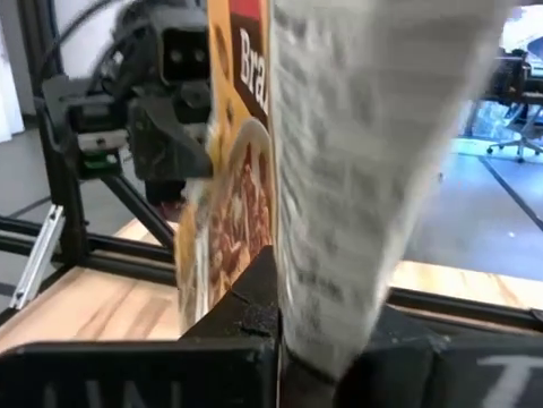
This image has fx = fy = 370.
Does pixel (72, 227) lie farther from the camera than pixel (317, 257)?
Yep.
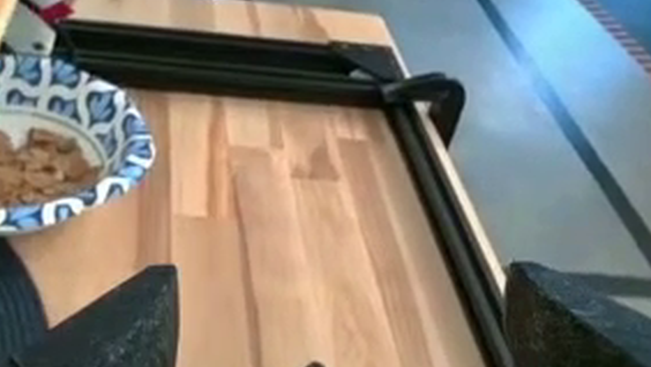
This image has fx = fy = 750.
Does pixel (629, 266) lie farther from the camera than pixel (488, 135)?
Nope.
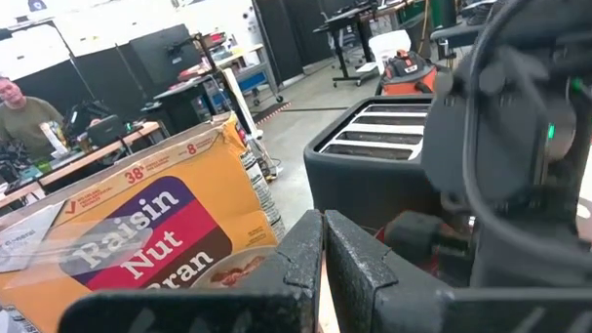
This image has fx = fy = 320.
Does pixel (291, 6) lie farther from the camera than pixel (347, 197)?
Yep.
